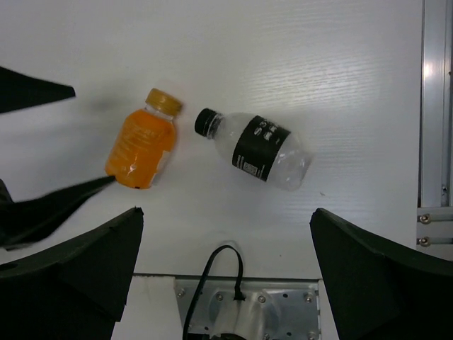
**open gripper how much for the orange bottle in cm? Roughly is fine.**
roughly 6 cm

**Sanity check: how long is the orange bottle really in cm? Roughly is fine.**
It comes to about 12 cm.

